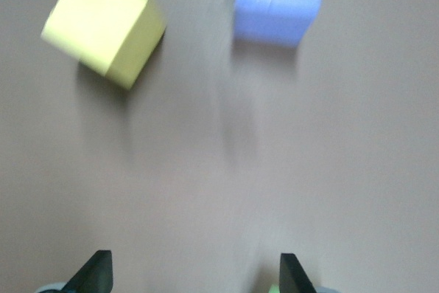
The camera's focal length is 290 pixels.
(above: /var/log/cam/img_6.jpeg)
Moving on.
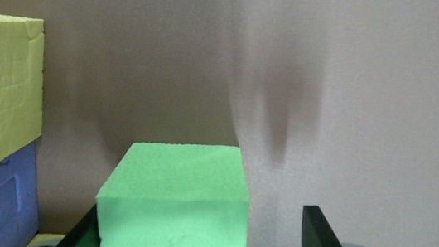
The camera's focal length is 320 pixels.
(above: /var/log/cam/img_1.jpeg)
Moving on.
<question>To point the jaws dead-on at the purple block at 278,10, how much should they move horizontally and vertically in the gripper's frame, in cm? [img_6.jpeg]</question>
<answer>Approximately 5.8 cm to the right and 16.9 cm up.</answer>
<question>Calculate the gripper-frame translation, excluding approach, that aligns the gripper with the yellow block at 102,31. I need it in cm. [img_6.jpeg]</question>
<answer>Translate 7.4 cm to the left and 15.4 cm up.</answer>
